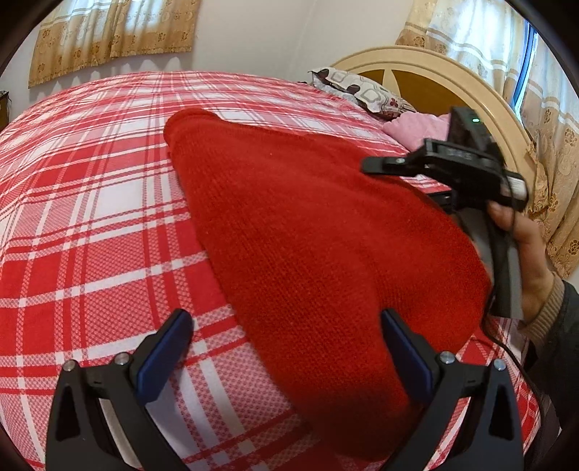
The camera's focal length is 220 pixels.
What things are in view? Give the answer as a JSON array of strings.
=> ["bed", "plaid bedding", "red fabric item", "pillows", "headboard", "curtains", "hand", "black handheld device"]
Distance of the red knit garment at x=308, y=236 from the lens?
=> 10.4 cm
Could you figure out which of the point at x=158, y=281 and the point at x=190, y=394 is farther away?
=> The point at x=158, y=281
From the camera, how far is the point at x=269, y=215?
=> 10.9 cm
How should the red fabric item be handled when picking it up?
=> Grip a fold gently and lift slowly so it doesn't snag or stretch.
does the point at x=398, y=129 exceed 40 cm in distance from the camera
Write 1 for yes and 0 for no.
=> 1
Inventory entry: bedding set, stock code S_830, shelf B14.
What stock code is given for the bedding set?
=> S_830
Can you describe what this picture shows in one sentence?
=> A bed in a bedroom has a piece of fabric draped across it, with a hand holding a black device at the right and dark gripper tips at the bottom edge.
